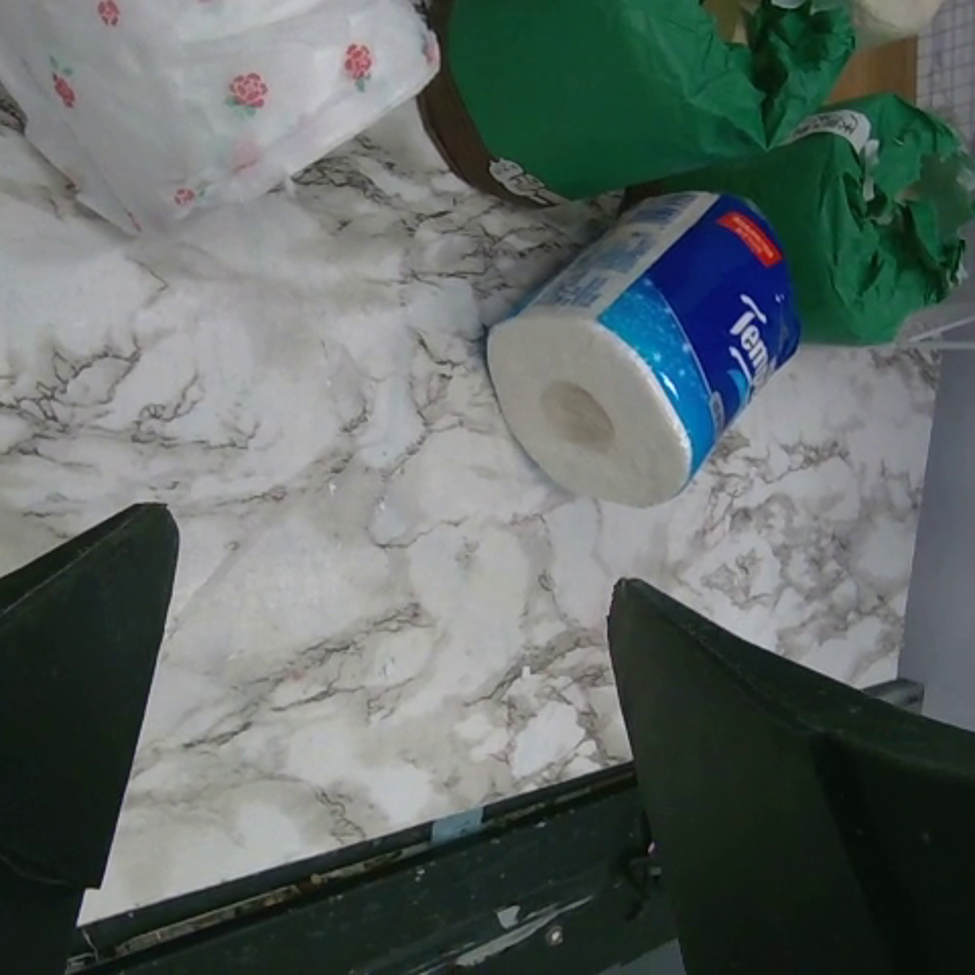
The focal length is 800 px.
[request] Camera-to-roll at [632, 360] range in inches? Round it. Reply in plain English.
[reply] About 12 in from the camera.
[request] Longest side of the roll at [632, 360] — how long in inches? Round it. Reply in plain English.
[reply] Maybe 6 in.
[request] To grasp the roll at [632, 360], what opening width is needed in inches? Round it. Reply in plain English.
[reply] 4 in, roughly.
